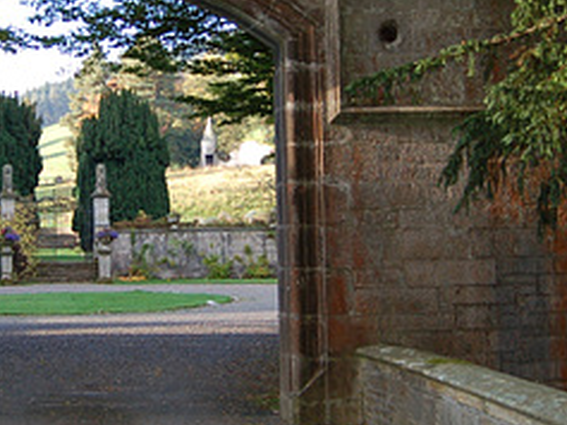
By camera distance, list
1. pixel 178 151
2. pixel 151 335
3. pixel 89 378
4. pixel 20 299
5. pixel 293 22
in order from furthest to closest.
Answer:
1. pixel 178 151
2. pixel 20 299
3. pixel 151 335
4. pixel 89 378
5. pixel 293 22

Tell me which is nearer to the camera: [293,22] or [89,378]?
[293,22]

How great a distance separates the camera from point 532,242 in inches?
414

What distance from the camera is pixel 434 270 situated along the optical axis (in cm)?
995

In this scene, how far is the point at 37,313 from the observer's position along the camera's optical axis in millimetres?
21344

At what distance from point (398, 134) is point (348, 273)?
1.26 m

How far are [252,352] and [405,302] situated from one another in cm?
534

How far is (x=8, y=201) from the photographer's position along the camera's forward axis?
33991 millimetres

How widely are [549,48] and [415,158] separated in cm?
310

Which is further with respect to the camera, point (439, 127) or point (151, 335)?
point (151, 335)

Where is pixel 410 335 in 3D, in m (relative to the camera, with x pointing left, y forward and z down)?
(-1.04, 9.88, 1.02)

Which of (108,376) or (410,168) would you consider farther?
(108,376)

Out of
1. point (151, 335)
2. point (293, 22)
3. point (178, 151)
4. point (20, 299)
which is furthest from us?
point (178, 151)

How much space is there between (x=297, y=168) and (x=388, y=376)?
1923mm

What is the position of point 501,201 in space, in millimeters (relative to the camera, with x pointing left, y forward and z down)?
(-1826, 10057, -106)

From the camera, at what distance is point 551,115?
22.3ft

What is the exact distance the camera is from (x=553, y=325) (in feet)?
35.0

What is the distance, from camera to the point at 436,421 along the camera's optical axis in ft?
25.7

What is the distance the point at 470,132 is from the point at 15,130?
1422 inches

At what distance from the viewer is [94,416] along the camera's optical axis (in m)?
10.0

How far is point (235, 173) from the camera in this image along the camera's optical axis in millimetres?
56299

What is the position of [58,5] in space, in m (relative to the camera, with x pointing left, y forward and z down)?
(2.85, 14.15, -2.63)

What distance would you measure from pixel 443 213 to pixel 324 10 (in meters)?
2.00
